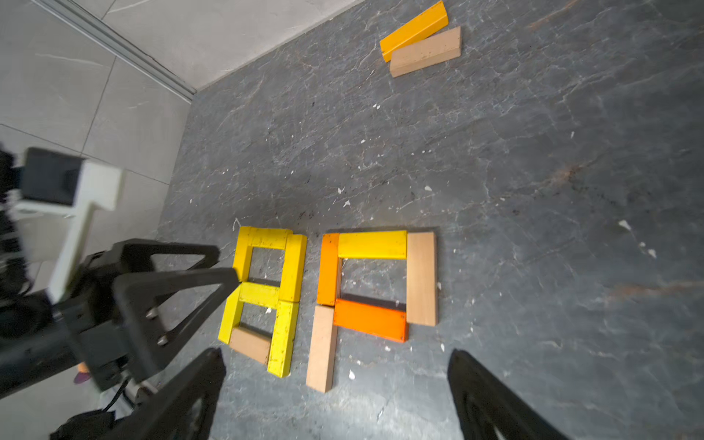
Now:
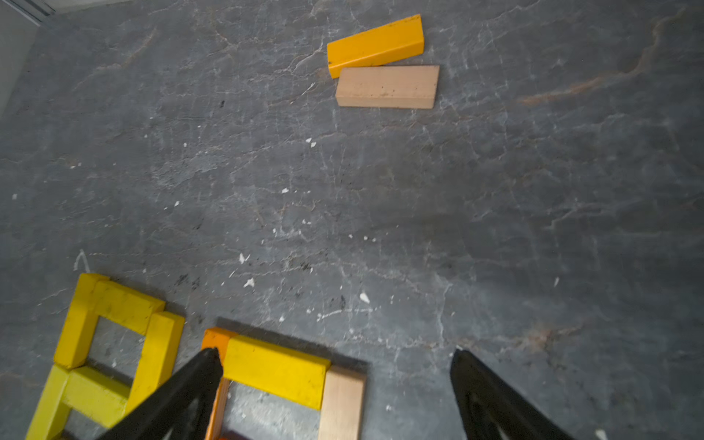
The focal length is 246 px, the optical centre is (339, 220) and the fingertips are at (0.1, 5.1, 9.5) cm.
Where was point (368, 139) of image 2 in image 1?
[417, 90]
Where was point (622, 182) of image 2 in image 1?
[616, 52]
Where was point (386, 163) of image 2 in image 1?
[432, 101]
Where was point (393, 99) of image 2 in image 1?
[430, 58]
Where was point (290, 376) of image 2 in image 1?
[382, 243]
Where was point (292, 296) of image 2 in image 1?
[377, 203]
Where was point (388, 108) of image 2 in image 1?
[428, 67]
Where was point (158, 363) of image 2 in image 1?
[296, 262]
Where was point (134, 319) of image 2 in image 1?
[276, 241]
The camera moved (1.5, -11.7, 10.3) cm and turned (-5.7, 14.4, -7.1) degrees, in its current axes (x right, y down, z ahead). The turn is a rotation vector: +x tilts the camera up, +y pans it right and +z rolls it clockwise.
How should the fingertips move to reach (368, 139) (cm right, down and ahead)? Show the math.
In image 1: (417, 90)
Lens distortion: small, but non-square pixels can throw off triangulation
Estimated depth ≈ 23.1 cm
Right of the camera ≈ 2.7 cm
Down from the camera ≈ -7.1 cm
Offset = (right, down, depth) − fingertips = (2.7, -7.1, 23.1) − (0.1, 5.1, 9.5) = (2.6, -12.2, 13.6) cm
Is that point where the fingertips would close? no
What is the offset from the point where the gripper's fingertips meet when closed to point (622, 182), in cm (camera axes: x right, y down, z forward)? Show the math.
In image 1: (616, 52)
Lens distortion: small, but non-square pixels can throw off triangulation
Estimated depth ≈ 17.2 cm
Right of the camera ≈ 19.8 cm
Down from the camera ≈ -2.5 cm
Offset = (right, down, depth) − fingertips = (19.8, -2.5, 17.2) − (0.1, 5.1, 9.5) = (19.7, -7.6, 7.7) cm
Is that point where the fingertips would close? no
